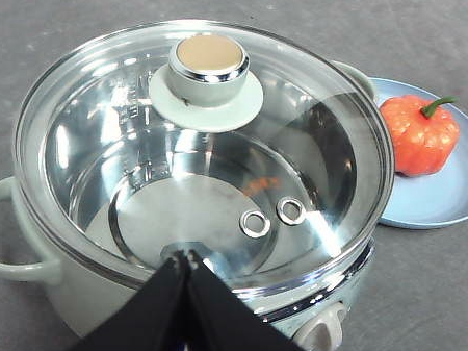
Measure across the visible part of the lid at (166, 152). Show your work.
True size ≈ 23.3 cm
Opposite edges: (16, 142), (392, 168)
Size in pixels = √((392 − 16)² + (168 − 142)²) = 377 px
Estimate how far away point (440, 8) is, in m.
0.69
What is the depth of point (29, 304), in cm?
37.2
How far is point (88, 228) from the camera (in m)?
0.35
